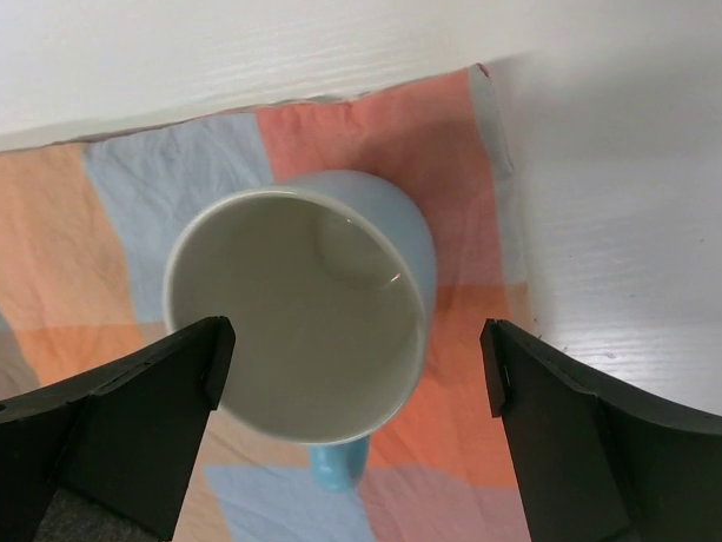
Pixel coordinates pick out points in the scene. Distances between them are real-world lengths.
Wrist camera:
**Distance of point 136,136 relative to point 107,150? Tell me briefly.**
Somewhere around 2 cm.

**Distance of point 670,403 relative to point 159,55? Tell me briefly.**
Somewhere around 24 cm.

**Distance of point 628,397 relative to point 544,273? Tell me briefly.**
Somewhere around 14 cm.

